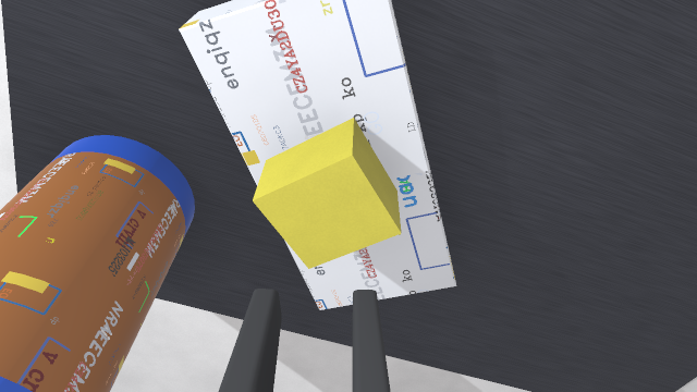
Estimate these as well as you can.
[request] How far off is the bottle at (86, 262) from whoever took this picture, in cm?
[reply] Approximately 15.4 cm.
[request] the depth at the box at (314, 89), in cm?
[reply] Approximately 16.5 cm.
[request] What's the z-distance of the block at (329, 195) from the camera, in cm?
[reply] Approximately 15.8 cm.
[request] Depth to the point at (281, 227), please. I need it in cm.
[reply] Approximately 16.7 cm.
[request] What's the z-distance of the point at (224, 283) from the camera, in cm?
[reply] Approximately 26.1 cm.
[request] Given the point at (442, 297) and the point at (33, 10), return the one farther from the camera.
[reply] The point at (442, 297).
